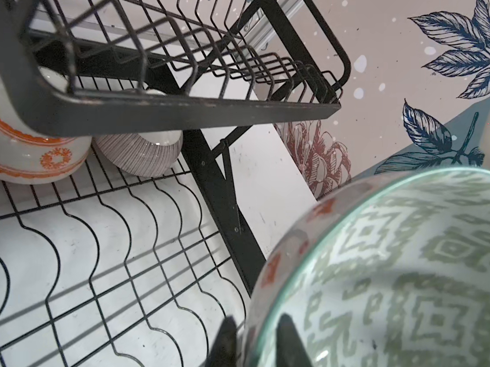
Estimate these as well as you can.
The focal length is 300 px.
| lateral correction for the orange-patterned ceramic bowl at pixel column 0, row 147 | Left |
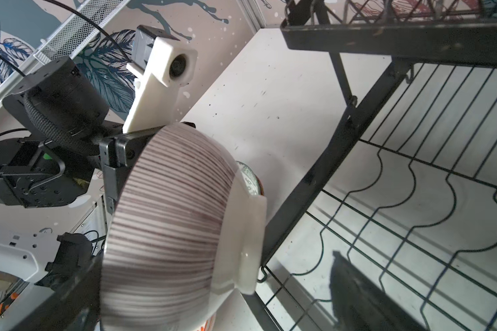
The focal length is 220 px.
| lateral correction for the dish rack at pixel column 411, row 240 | Right |
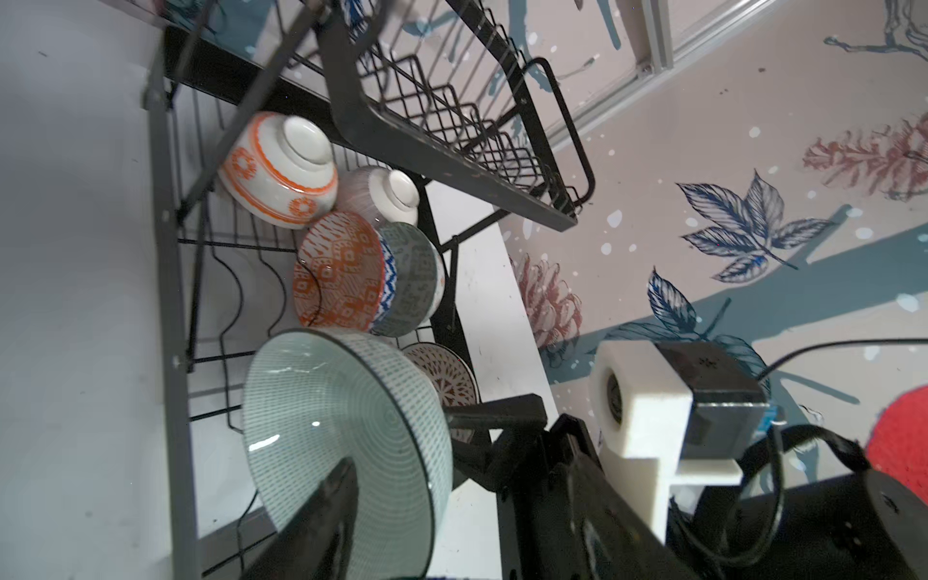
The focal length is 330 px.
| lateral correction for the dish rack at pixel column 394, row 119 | Left |
